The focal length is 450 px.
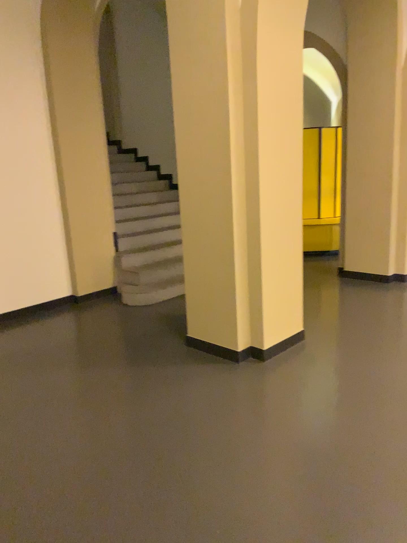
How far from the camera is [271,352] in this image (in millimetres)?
3428

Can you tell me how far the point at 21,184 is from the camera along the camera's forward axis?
461cm

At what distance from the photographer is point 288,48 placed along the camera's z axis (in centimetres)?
312

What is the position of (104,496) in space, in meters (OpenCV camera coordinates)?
(-0.44, 1.02, 2.00)

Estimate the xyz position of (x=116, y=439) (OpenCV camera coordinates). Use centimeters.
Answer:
(-46, 93, 243)

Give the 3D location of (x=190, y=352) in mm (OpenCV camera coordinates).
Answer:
(-93, 681, 3551)

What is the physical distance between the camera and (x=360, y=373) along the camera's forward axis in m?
3.05

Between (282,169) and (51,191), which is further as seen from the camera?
(51,191)

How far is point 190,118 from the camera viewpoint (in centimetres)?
318

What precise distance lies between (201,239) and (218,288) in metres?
0.38

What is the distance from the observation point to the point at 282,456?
7.27 feet

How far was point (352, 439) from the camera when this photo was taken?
91.6 inches

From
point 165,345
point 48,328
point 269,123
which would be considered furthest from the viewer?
point 48,328

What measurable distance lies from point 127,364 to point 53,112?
2.91m

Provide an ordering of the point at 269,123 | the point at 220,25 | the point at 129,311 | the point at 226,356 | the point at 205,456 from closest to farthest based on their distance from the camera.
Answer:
the point at 205,456 < the point at 220,25 < the point at 269,123 < the point at 226,356 < the point at 129,311

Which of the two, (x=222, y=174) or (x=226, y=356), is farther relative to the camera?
(x=226, y=356)

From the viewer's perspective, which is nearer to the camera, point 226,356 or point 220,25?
point 220,25

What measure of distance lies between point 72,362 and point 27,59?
308cm

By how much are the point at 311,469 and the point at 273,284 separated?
58.7 inches

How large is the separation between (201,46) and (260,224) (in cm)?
126

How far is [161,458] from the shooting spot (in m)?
2.24

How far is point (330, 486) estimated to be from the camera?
200cm

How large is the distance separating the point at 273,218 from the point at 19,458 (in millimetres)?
2194
